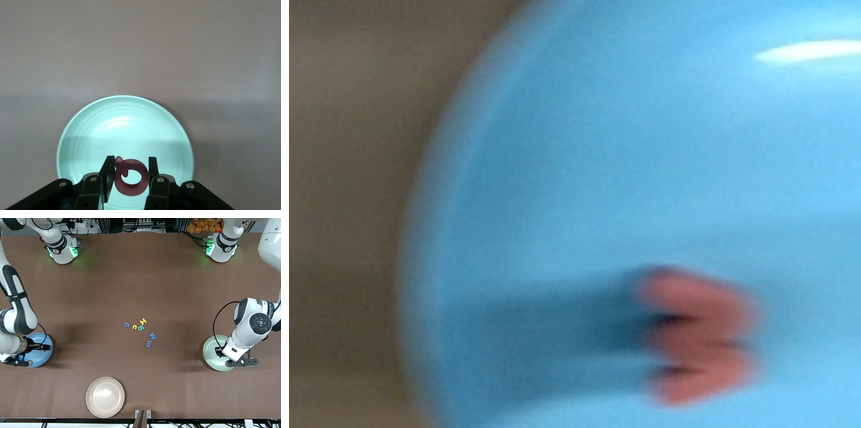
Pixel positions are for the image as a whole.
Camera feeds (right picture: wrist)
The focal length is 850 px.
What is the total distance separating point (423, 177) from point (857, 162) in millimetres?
102

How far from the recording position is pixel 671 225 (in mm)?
200

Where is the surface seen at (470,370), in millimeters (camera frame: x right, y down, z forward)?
(-24, 36, 199)

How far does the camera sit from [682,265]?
0.668 feet

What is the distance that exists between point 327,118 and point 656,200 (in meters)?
0.080

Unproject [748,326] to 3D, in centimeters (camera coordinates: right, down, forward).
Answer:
(4.2, 2.7, 20.8)

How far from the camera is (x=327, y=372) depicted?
223 mm

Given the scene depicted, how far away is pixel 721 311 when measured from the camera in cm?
20.4

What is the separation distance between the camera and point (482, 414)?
203mm

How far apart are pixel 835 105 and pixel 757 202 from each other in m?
0.028

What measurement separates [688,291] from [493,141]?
61 millimetres

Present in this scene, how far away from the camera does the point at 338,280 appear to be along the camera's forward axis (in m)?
0.214

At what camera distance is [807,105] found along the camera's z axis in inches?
7.45

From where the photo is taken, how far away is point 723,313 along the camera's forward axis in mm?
204

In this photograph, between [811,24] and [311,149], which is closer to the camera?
[811,24]
